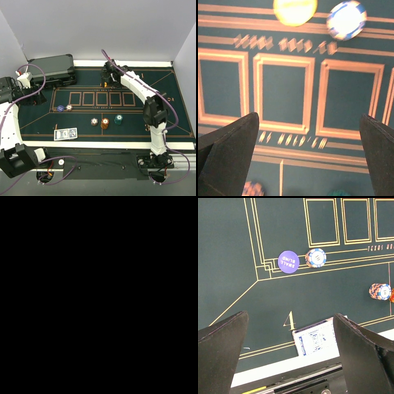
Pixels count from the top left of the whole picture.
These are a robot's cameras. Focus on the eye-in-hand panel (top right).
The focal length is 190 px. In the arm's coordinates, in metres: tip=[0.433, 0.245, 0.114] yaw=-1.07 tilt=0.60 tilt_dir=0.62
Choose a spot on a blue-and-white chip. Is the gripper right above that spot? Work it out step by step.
Blue-and-white chip: at (346, 19)
Spot straight below the gripper: (316, 86)
Offset right in the image ≈ 0.034 m
Offset up in the image ≈ 0.084 m
Image right, in the arm's axes = (cos(yaw), sin(yaw)) = (cos(-1.07), sin(-1.07)) = (0.480, -0.877)
Image up, in the arm's axes = (-sin(yaw), cos(yaw)) = (0.877, 0.480)
Move = offset right * image right + offset up * image up = 0.034 * (0.480, -0.877) + 0.084 * (0.877, 0.480) = (0.090, 0.011) m
Goal = tip + move = (0.433, 0.245) + (0.090, 0.011) = (0.523, 0.256) m
Length of the move = sqrt(0.090^2 + 0.011^2) = 0.091 m
Lined up (within 0.02 m)? 0.091 >= 0.02, so no
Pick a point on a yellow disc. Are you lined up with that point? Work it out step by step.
Yellow disc: at (296, 3)
Spot straight below the gripper: (316, 86)
Offset right in the image ≈ -0.026 m
Offset up in the image ≈ 0.104 m
Image right, in the arm's axes = (cos(yaw), sin(yaw)) = (cos(-1.07), sin(-1.07)) = (0.480, -0.877)
Image up, in the arm's axes = (-sin(yaw), cos(yaw)) = (0.877, 0.480)
Move = offset right * image right + offset up * image up = -0.026 * (0.480, -0.877) + 0.104 * (0.877, 0.480) = (0.079, 0.073) m
Goal = tip + move = (0.433, 0.245) + (0.079, 0.073) = (0.512, 0.318) m
Length of the move = sqrt(0.079^2 + 0.073^2) = 0.108 m
Lined up (within 0.02 m)? 0.108 >= 0.02, so no
